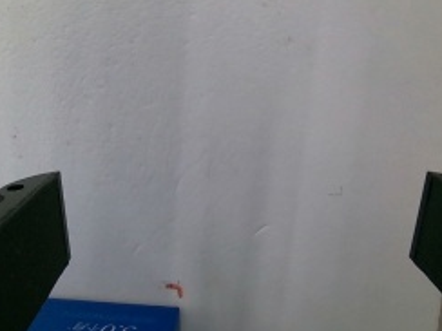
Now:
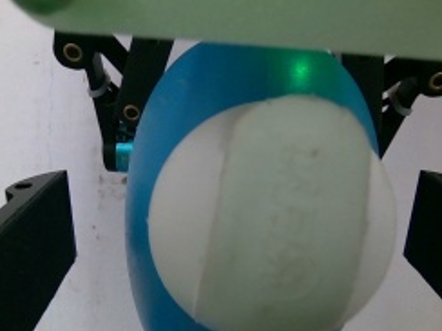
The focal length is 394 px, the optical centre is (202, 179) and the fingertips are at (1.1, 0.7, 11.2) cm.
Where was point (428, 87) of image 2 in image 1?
out of view
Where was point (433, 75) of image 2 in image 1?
out of view
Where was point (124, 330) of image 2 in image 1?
[0, 113]
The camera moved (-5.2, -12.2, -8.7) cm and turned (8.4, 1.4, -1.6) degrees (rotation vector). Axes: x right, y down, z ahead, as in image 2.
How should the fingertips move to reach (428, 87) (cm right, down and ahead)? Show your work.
Match in image 1: out of view, so can't triangulate
Estimated depth ≈ 14.3 cm
Right of the camera = (x − centre x) × depth ÷ focal length = (428 − 202) × 14.3 ÷ 394 = 8.2 cm
Down from the camera = (y − centre y) × depth ÷ focal length = (87 − 179) × 14.3 ÷ 394 = -3.3 cm
Offset = (right, down, depth) − fingertips = (8.2, -3.3, 14.3) − (1.1, 0.7, 11.2) = (7.1, -4.0, 3.1) cm
Is that point where the fingertips would close? no
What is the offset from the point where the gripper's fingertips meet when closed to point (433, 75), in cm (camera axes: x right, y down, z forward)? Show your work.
Match in image 1: out of view, so can't triangulate
Estimated depth ≈ 14.0 cm
Right of the camera = (x − centre x) × depth ÷ focal length = (433 − 202) × 14.0 ÷ 394 = 8.2 cm
Down from the camera = (y − centre y) × depth ÷ focal length = (75 − 179) × 14.0 ÷ 394 = -3.7 cm
Offset = (right, down, depth) − fingertips = (8.2, -3.7, 14.0) − (1.1, 0.7, 11.2) = (7.1, -4.4, 2.8) cm
Is that point where the fingertips would close? no
